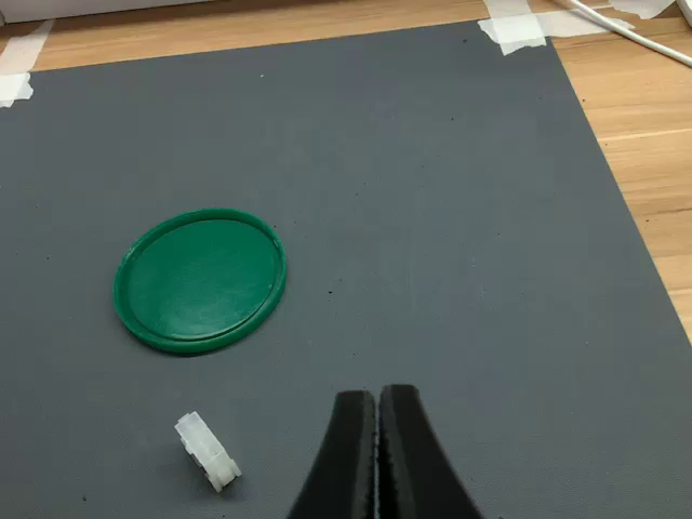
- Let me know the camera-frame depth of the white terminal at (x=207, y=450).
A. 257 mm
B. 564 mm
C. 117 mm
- A
